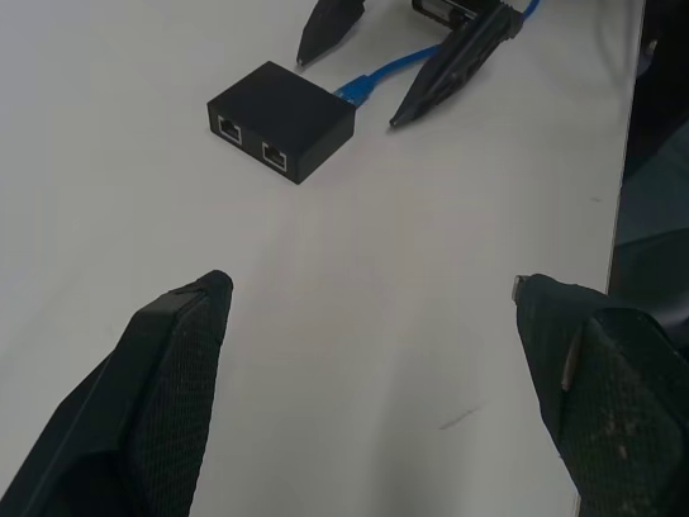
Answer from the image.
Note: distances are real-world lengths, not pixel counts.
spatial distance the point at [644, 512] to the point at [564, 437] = 0.7 in
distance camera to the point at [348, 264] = 8.2 in
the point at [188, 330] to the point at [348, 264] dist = 5.3 in
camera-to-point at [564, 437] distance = 3.2 in
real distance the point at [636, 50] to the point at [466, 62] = 5.8 in
